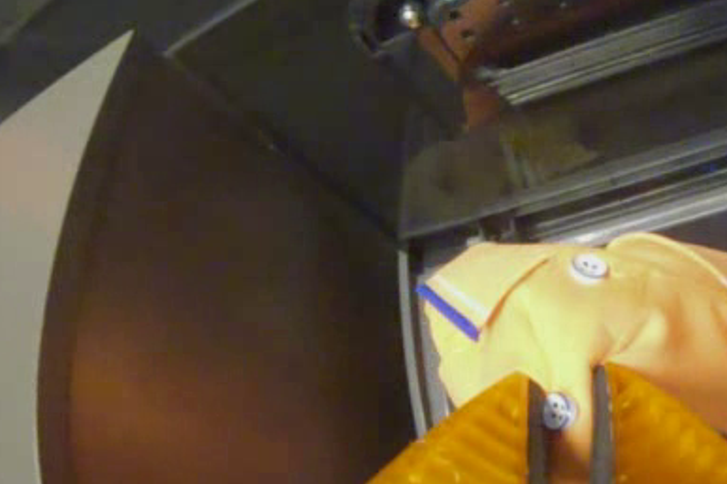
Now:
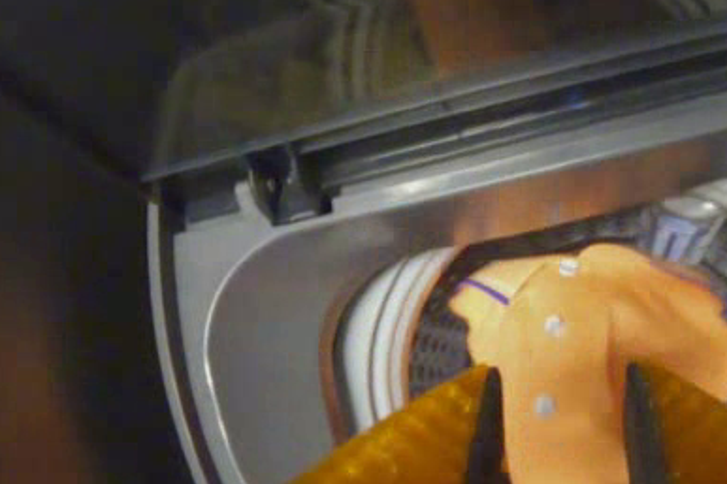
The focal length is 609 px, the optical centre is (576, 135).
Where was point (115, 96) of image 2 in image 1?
[380, 182]
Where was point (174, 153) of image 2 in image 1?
[414, 219]
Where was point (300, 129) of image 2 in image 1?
[515, 200]
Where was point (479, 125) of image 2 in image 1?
[635, 194]
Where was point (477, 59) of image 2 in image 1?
[632, 151]
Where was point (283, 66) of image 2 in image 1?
[503, 161]
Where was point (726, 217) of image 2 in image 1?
out of view
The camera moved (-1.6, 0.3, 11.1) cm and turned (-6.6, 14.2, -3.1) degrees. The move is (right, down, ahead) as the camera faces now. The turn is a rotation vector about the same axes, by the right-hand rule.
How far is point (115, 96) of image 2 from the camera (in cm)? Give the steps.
Same point in image 1: (380, 182)
Lens distortion: too large to triangulate
Depth by eye: about 17.0 cm
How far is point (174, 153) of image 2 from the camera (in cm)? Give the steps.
Same point in image 1: (414, 219)
Lens distortion: too large to triangulate
Depth by eye: about 20.8 cm
